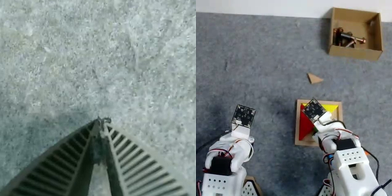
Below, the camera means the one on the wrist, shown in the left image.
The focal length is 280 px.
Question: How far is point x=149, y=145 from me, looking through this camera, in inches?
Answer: 5.1in

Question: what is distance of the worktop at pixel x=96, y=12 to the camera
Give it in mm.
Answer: 141mm

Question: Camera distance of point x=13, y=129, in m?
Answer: 0.143m

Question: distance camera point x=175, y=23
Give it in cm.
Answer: 13.3cm

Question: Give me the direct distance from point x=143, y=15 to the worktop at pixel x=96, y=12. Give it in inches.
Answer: 1.0in

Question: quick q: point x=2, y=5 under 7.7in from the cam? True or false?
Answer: True

